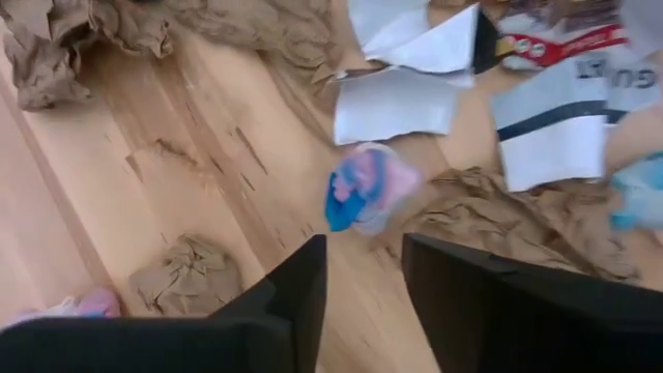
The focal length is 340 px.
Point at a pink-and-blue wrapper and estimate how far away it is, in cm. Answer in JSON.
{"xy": [365, 189], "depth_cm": 17.4}
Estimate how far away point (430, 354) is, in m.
0.208
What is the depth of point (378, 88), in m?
0.200
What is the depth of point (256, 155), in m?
0.213
